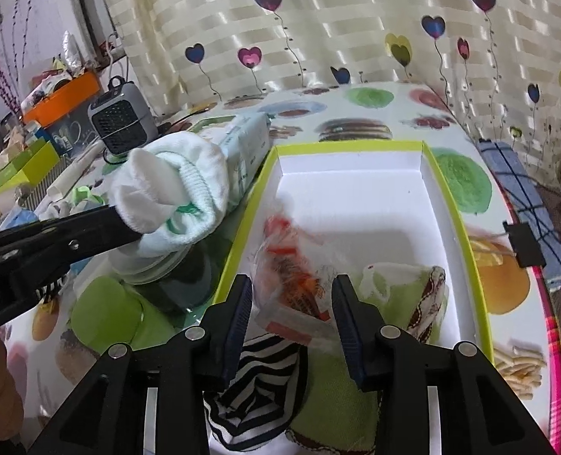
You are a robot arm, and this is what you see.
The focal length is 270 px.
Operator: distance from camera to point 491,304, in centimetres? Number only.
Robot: 13.3
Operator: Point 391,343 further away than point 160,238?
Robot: No.
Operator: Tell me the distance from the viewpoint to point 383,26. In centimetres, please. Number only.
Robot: 38.2
